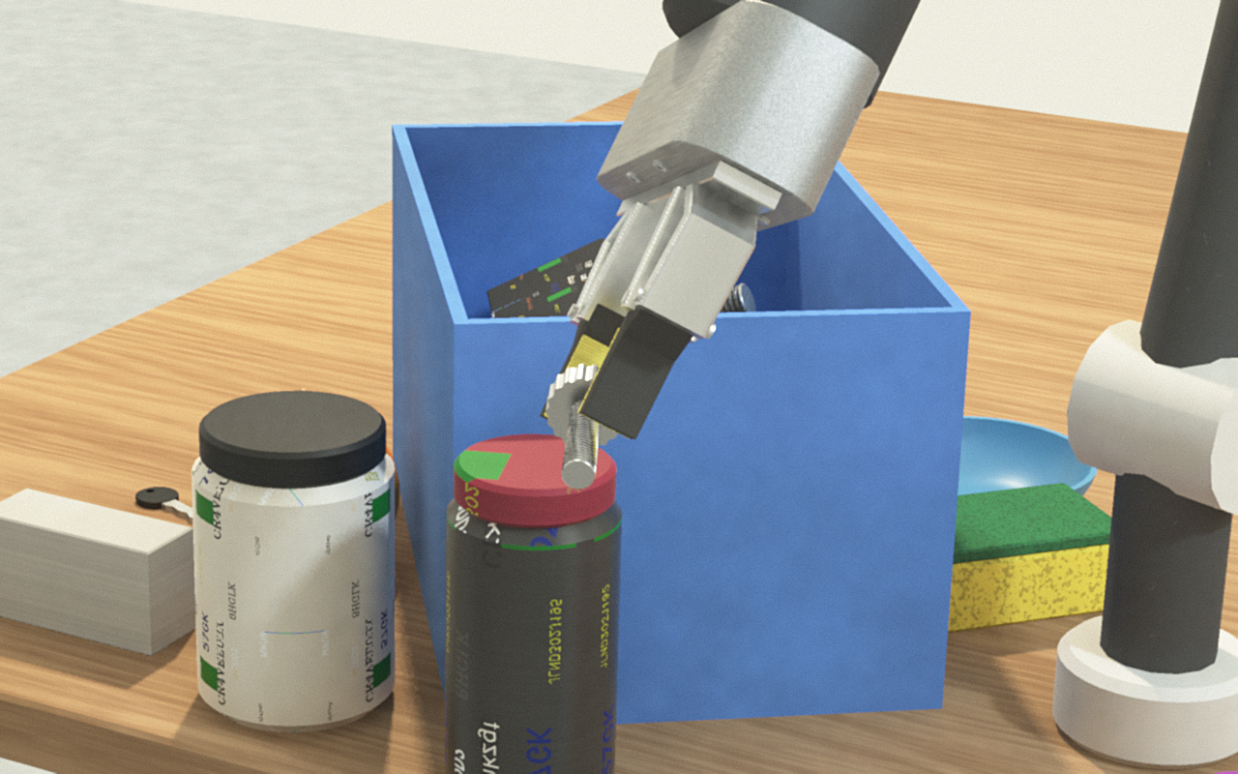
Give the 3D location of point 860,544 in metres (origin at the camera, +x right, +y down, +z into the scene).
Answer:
(0.095, 0.062, 1.086)

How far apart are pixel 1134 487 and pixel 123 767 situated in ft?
1.350

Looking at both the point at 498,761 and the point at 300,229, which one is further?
the point at 300,229

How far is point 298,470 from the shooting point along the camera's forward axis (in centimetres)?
104.2

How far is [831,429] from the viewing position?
1067 mm

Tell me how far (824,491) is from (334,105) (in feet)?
15.837

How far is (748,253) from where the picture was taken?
0.767 meters

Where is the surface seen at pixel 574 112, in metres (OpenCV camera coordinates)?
(-0.093, -0.580, 5.811)

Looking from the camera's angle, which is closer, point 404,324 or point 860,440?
point 860,440

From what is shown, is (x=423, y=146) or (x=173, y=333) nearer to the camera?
(x=423, y=146)

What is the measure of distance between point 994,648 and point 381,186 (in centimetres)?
413.6

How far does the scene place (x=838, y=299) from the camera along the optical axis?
1.252 m

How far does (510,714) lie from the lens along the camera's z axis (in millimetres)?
997

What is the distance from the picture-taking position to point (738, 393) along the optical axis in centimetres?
105.6

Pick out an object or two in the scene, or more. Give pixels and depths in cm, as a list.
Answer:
- key (162, 501): 129.4 cm
- jar (531, 612): 98.2 cm

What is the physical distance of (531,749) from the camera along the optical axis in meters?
1.000

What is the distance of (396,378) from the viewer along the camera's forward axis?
1327mm

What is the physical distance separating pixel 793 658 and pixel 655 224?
1.010 feet
